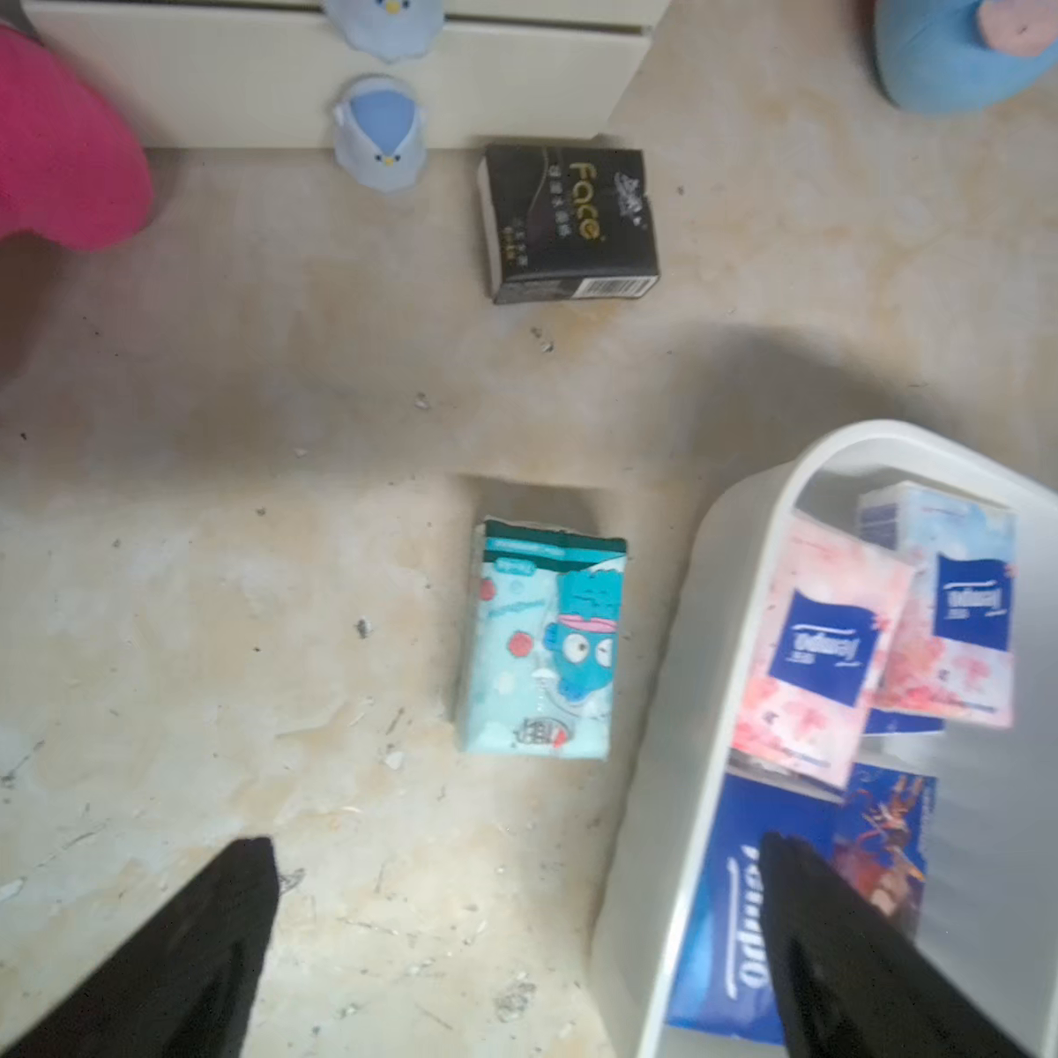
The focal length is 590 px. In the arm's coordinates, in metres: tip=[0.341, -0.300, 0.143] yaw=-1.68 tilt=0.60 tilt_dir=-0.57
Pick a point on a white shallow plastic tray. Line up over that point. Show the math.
White shallow plastic tray: at (1010, 835)
Going straight down, the gripper lands at: (429, 701)
Gap right in the image ≈ 0.221 m
Gap up in the image ≈ -0.054 m
Image right, in the arm's axes = (cos(yaw), sin(yaw)) = (cos(-1.68), sin(-1.68)) = (-0.109, -0.994)
Image up, in the arm's axes = (-sin(yaw), cos(yaw)) = (0.994, -0.109)
Move = gap right × image right + gap up × image up = 0.221 × (-0.109, -0.994) + (-0.054) × (0.994, -0.109) = (-0.078, -0.214) m
New position = tip + move = (0.341, -0.300) + (-0.078, -0.214) = (0.263, -0.514) m
Length of the move = √((-0.078)² + (-0.214)²) = 0.228 m
Already lined up (within 0.02 m)? 0.228 ≥ 0.02, so no
